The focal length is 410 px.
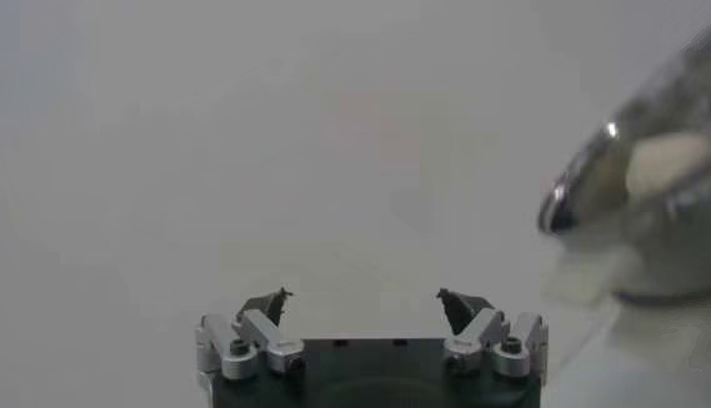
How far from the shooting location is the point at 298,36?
541mm

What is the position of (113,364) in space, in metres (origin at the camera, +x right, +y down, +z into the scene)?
(-0.336, 0.223, 0.552)

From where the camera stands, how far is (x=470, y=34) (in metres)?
0.552

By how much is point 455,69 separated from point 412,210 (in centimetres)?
19.5

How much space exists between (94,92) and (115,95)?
0.029 m

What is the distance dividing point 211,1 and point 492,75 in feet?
1.259

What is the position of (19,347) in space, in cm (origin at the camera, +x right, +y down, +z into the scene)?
(-46.3, 19.7, 54.2)

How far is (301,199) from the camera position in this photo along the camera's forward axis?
549 millimetres

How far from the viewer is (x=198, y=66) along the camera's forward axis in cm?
53.6

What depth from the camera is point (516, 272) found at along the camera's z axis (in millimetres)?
569

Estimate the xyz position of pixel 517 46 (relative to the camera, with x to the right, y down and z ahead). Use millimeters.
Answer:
(215, -208, 555)

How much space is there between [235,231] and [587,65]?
1.707 ft

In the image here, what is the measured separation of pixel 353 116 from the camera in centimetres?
54.7

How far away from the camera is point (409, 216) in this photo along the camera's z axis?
55.7cm

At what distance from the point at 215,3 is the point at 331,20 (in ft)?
0.508

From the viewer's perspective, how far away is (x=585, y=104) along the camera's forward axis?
0.561 meters

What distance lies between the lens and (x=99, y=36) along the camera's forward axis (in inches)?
20.89

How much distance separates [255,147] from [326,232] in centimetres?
14.7
